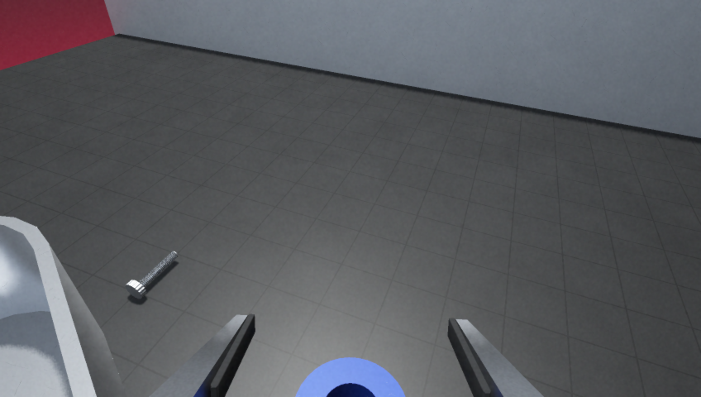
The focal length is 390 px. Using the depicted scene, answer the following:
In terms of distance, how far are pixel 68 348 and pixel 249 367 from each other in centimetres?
10.8

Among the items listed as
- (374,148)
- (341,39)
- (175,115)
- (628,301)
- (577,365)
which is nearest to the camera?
(577,365)

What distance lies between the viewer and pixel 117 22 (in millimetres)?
762

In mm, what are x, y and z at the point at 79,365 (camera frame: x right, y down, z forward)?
(-108, 67, 155)

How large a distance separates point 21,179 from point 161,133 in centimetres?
14.2

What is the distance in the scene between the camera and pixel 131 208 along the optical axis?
35.9 centimetres

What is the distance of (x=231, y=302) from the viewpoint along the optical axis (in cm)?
28.2

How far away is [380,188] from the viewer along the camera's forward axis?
398 mm

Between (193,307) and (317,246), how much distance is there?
0.345ft

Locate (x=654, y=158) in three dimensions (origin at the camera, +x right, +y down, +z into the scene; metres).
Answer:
(0.366, -0.048, 0.469)

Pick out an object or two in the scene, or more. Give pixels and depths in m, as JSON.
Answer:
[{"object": "bolt", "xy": [140, 287], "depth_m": 0.274}]

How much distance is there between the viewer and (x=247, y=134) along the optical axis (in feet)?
1.563

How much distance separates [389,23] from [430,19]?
0.060 metres

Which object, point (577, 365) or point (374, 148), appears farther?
point (374, 148)

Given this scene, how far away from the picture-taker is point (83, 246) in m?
0.319

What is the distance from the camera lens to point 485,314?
28.2 centimetres

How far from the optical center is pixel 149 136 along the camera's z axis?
46.3cm

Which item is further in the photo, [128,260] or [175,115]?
[175,115]
